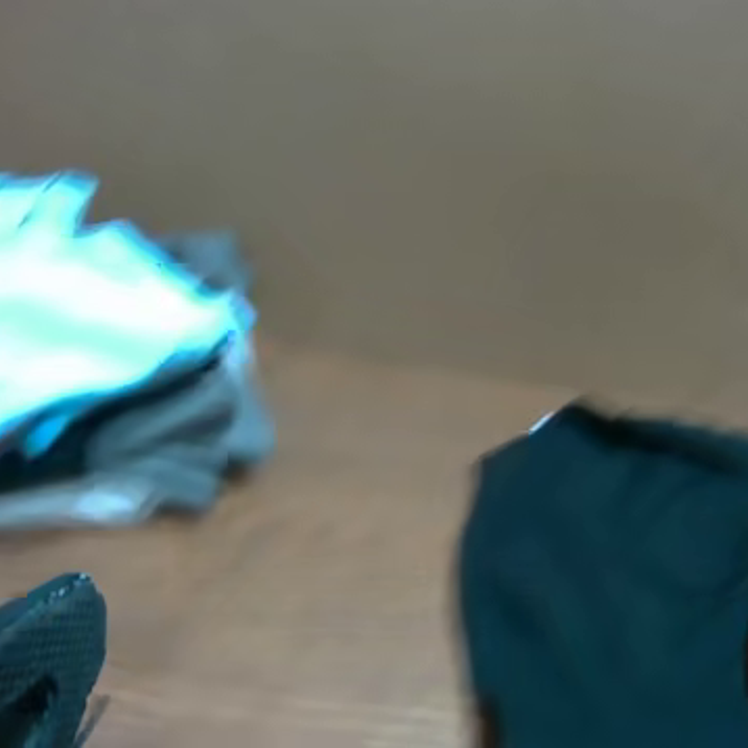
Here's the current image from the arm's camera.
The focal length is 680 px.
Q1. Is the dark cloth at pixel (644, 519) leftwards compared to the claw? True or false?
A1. False

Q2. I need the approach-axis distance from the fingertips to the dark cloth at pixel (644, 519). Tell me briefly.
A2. About 12.0 inches.

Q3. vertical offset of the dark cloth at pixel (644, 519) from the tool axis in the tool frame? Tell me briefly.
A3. Move 8.8 inches down.

